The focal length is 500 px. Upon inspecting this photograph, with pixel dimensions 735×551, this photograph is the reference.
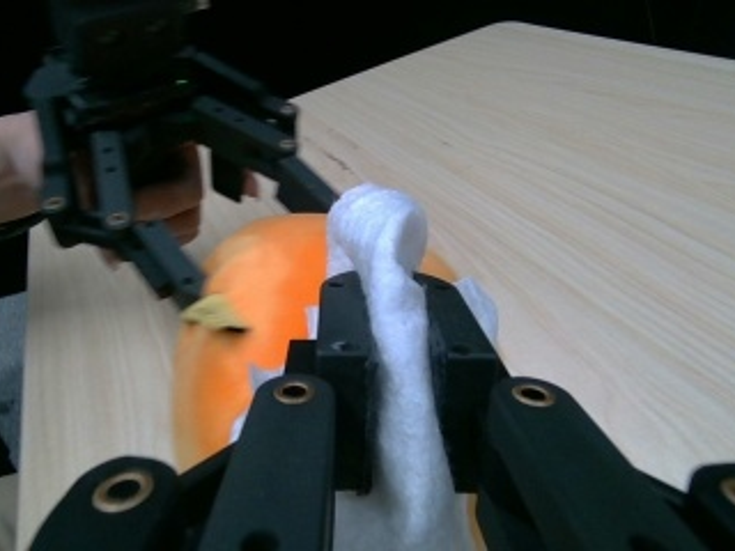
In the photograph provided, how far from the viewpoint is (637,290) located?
10.38 inches

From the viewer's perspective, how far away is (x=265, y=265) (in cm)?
14.2

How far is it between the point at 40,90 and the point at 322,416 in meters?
0.200

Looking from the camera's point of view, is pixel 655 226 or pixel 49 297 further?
pixel 49 297

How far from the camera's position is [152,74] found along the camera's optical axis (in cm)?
21.0

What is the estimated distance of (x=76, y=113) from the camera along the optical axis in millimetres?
187

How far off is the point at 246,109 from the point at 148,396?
158 millimetres

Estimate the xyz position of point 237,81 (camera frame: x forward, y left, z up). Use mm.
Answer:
(217, 58, 86)

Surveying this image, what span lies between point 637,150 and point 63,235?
365mm

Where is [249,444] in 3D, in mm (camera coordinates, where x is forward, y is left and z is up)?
(58, 14, -20)

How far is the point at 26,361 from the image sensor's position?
0.297 meters

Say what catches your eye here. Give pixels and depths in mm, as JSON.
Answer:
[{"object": "white wipe", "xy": [389, 334], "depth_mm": 88}]

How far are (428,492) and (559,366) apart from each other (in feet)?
0.584

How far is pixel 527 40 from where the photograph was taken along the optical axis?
58.6 cm

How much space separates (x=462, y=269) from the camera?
0.977ft

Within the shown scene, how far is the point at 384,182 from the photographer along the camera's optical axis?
15.34 inches

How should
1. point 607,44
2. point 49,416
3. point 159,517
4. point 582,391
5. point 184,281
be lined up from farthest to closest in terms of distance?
point 607,44, point 49,416, point 582,391, point 184,281, point 159,517

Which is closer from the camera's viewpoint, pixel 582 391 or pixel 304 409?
pixel 304 409
